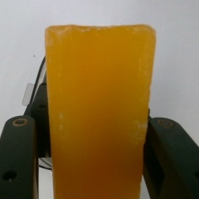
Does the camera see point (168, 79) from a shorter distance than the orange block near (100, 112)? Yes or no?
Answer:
No.
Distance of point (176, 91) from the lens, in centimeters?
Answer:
21.8 cm.
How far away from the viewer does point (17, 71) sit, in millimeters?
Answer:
209 mm.
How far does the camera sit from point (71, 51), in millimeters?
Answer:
64 mm.
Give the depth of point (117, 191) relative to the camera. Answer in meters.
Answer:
0.081 m.
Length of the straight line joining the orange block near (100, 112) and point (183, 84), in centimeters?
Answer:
17.6 cm.
